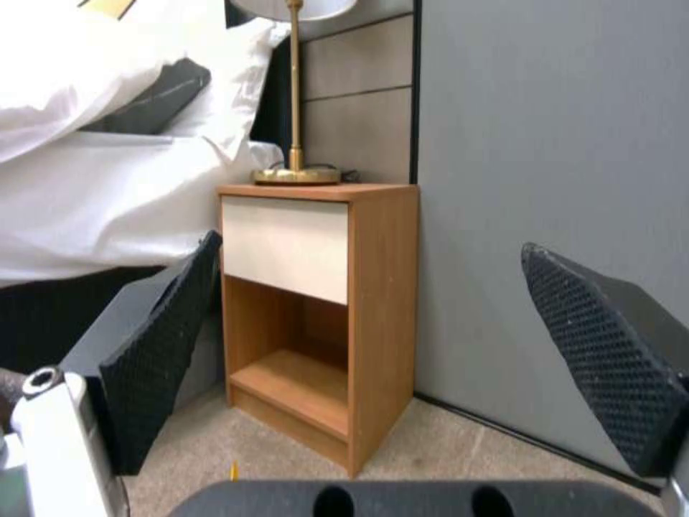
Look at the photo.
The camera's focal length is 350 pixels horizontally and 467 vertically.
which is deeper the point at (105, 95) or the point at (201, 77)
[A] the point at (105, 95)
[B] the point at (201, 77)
[B]
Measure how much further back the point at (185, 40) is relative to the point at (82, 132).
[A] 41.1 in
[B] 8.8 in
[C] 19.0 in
[B]
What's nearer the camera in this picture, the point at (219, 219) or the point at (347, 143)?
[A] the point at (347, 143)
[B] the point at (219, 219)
[B]
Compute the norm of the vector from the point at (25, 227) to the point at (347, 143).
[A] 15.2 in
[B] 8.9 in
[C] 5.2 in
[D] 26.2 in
[D]
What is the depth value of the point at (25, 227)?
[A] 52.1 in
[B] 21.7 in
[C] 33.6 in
[B]
